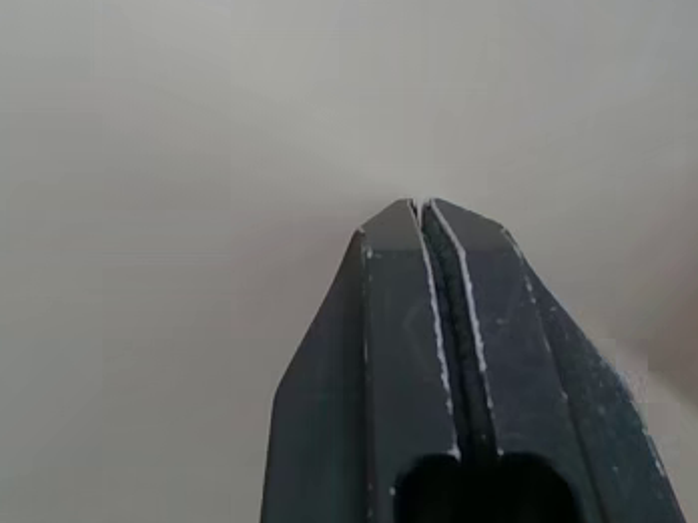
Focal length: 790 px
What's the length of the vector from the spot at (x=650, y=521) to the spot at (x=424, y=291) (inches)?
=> 1.0 in
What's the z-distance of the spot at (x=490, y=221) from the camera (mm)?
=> 83 mm
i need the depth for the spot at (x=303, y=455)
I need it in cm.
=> 6.3 cm
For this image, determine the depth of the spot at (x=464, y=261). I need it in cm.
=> 7.4 cm
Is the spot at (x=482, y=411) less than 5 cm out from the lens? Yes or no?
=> No
